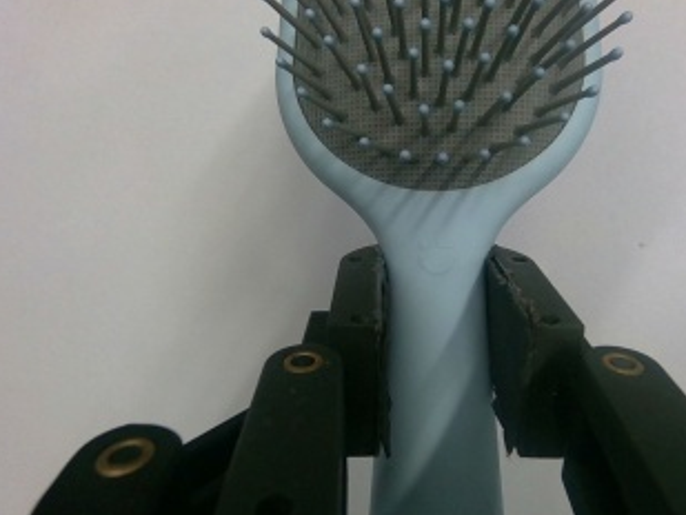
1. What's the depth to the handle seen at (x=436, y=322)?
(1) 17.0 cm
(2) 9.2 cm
2
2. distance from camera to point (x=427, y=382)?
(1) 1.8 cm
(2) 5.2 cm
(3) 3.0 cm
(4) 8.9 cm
4
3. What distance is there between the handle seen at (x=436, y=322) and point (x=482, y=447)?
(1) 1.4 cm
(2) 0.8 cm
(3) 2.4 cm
3
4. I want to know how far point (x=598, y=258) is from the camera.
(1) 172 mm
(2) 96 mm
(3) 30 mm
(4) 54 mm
1
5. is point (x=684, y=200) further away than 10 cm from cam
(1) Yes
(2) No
1
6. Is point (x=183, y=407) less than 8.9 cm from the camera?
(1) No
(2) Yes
1
